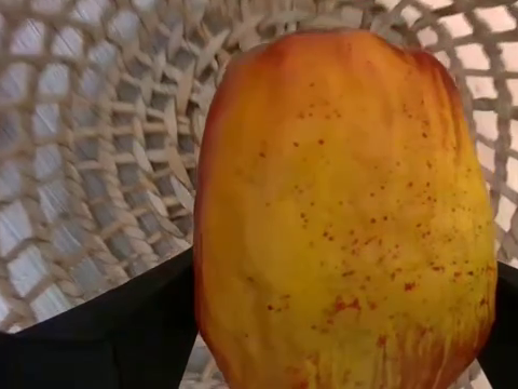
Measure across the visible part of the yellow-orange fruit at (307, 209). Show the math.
True size ≈ 6.3 cm
Endpoints: (195, 209), (491, 209)
Size in the image = 491 − 195 = 296 px
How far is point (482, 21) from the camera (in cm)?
20.3
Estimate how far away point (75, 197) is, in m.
0.195
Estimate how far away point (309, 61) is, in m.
0.068
